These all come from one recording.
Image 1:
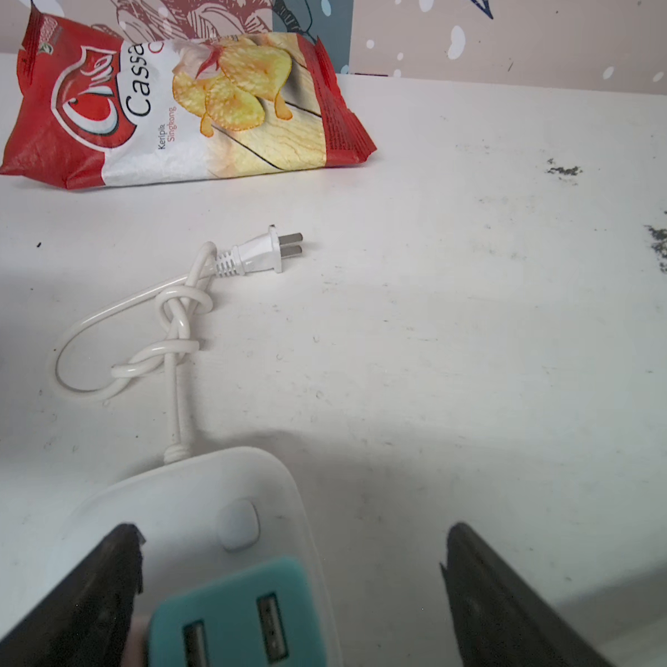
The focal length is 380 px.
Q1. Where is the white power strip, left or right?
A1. left

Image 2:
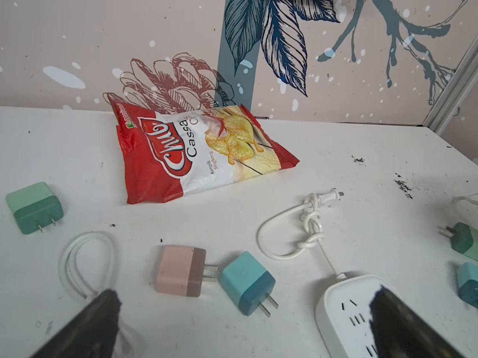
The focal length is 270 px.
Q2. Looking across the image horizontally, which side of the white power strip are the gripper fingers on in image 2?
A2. left

